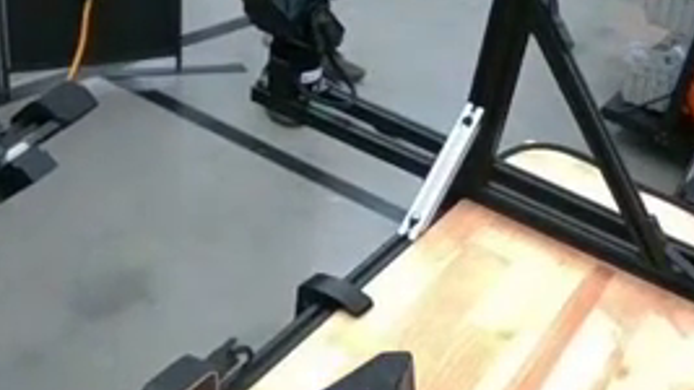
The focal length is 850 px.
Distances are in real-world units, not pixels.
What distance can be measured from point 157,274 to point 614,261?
53.72 inches

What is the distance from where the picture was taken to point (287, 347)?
0.679 meters

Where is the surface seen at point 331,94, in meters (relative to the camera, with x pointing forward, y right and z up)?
(0.987, -0.012, 0.113)

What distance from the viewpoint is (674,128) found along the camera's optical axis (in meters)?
2.645

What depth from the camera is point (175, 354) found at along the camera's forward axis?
180.0 cm

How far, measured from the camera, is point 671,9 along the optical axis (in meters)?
2.621

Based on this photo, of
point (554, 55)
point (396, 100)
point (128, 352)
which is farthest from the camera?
point (396, 100)

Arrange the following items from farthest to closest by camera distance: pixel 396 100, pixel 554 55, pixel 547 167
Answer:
pixel 396 100, pixel 547 167, pixel 554 55

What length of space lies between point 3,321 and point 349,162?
1.050 metres

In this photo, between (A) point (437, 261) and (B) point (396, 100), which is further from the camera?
(B) point (396, 100)

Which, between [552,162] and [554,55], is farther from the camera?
[552,162]

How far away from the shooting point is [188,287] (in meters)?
1.980

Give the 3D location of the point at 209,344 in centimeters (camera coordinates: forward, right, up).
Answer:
(183.8, -27.7, -31.6)

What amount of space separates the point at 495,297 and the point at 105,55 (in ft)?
7.015

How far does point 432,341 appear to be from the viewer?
0.703 metres

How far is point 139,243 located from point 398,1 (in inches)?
76.20

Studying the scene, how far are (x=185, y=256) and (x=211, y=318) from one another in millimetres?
223

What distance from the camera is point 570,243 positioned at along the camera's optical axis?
2.789 feet

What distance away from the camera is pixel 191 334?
1855 mm

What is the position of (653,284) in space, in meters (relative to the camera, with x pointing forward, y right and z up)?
(0.813, 0.312, -0.091)

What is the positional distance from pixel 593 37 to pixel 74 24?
209.3 cm

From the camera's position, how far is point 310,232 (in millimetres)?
2214

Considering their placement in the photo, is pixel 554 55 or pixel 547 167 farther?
pixel 547 167
